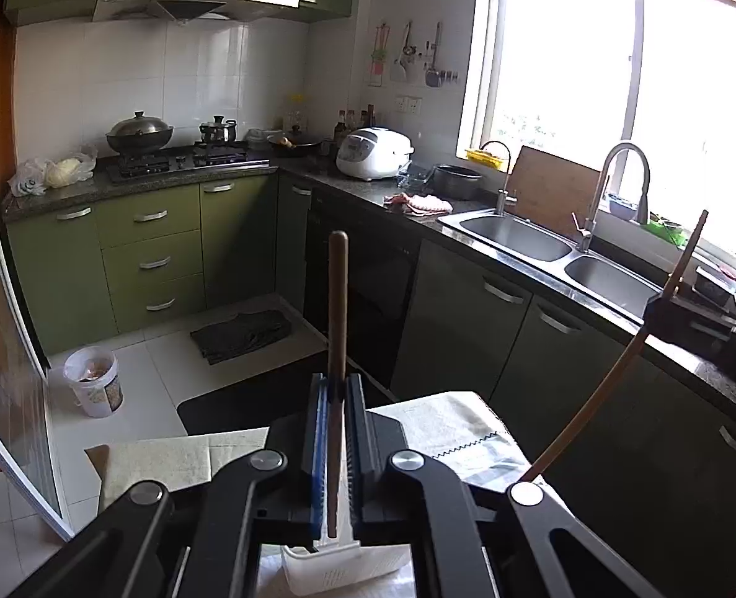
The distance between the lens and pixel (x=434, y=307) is 121 centimeters.
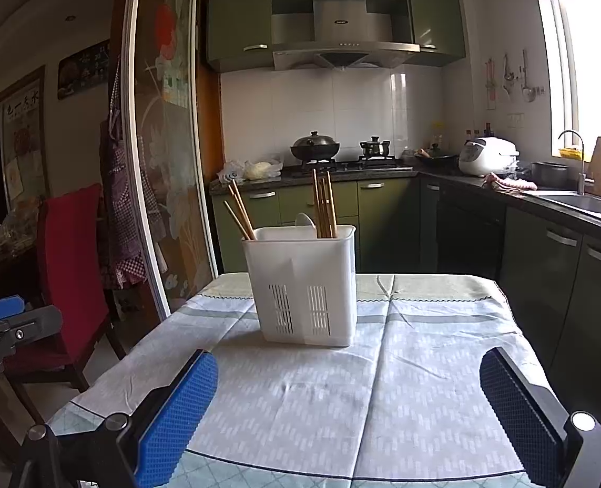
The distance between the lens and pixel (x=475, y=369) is 33 centimeters.
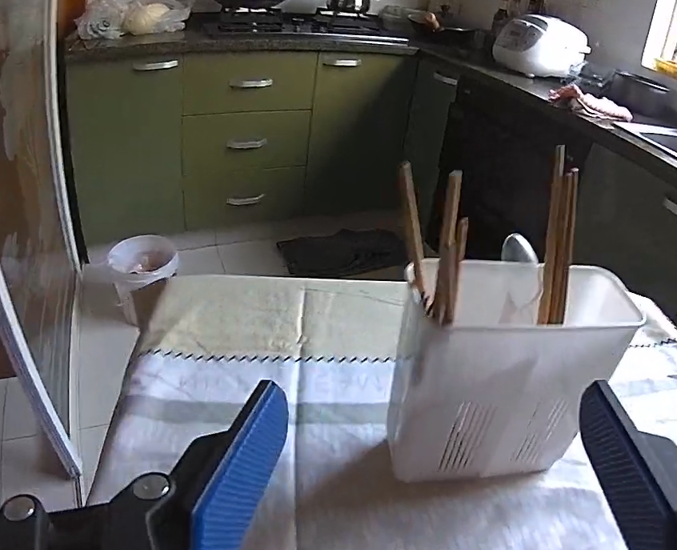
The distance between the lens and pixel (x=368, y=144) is 186 centimeters.
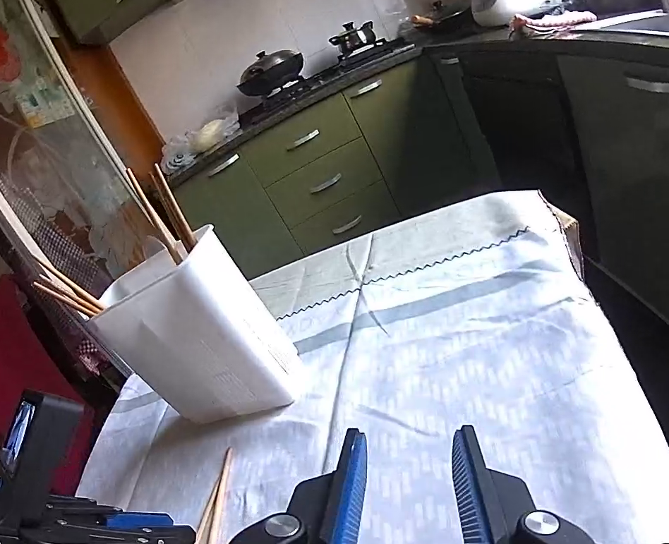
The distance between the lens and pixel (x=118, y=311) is 32 centimeters.
